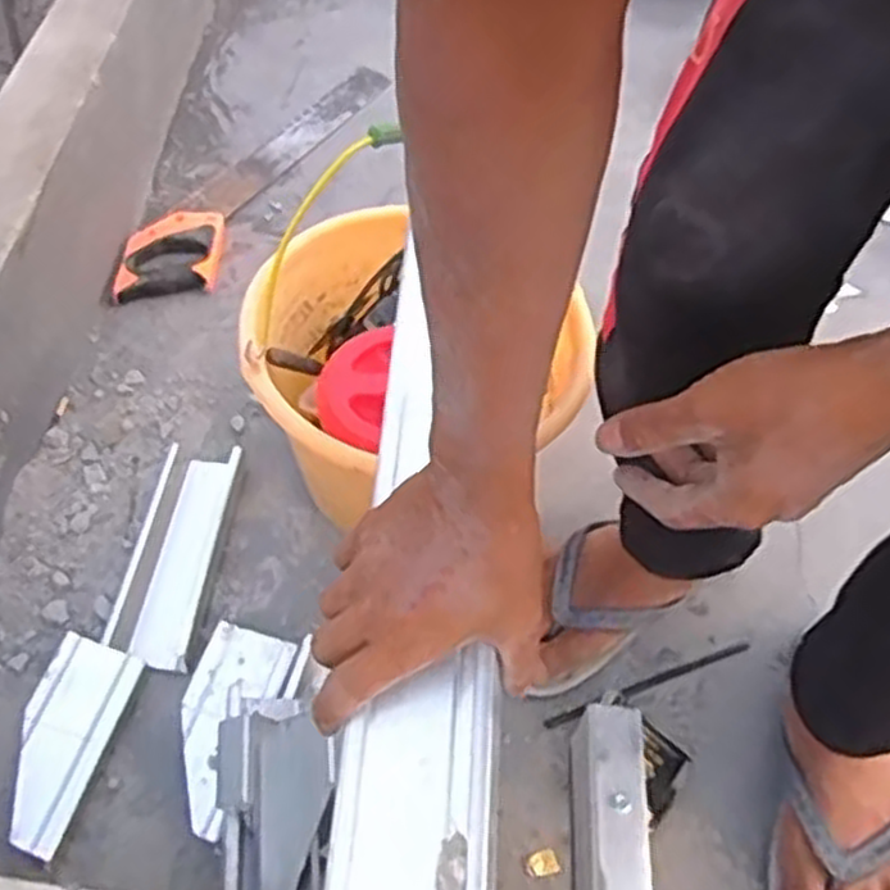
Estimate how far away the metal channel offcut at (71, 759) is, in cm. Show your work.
Edge pixels: (108, 645), (11, 846)
Real size ≈ 18.0 cm
Size in pixels = √((108 − 11)² + (846 − 645)²) = 223 px
Focal length ≈ 920 px
Distance = focal length × real size ÷ size in pixels = 920 × 18.0 ÷ 223 = 74.3 cm
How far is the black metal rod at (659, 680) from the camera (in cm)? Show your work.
Edge pixels: (543, 725), (750, 648)
Real size ≈ 18.6 cm
Size in pixels = √((750 − 543)² + (725 − 648)²) = 221 px
Distance = focal length × real size ÷ size in pixels = 920 × 18.6 ÷ 221 = 77.4 cm
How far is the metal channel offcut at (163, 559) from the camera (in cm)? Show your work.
Edge pixels: (200, 459), (145, 666)
Real size ≈ 20.0 cm
Size in pixels = √((200 − 145)² + (666 − 459)²) = 214 px
Distance = focal length × real size ÷ size in pixels = 920 × 20.0 ÷ 214 = 86.0 cm
